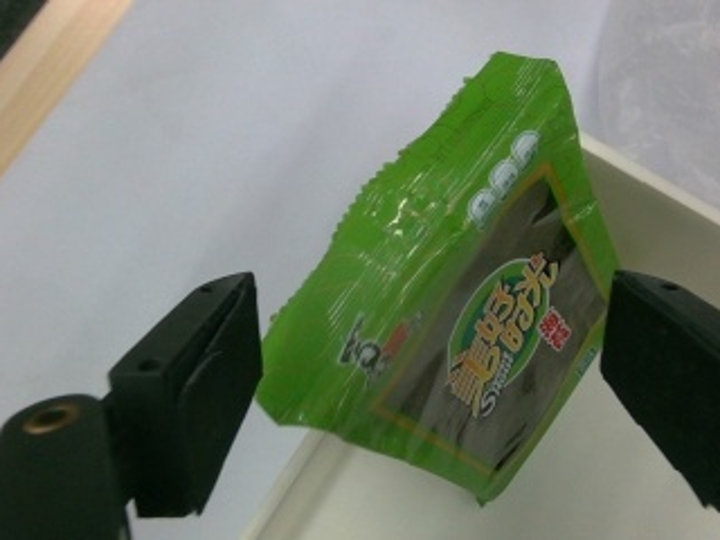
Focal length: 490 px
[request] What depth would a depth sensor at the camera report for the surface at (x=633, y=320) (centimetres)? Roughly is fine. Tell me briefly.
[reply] The distance from the camera to the surface at (x=633, y=320) is 9 cm.
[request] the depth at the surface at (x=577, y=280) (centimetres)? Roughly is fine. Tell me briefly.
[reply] The surface at (x=577, y=280) has a depth from the camera of 17 cm.
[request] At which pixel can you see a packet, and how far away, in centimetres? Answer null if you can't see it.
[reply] (x=448, y=316), 14 cm
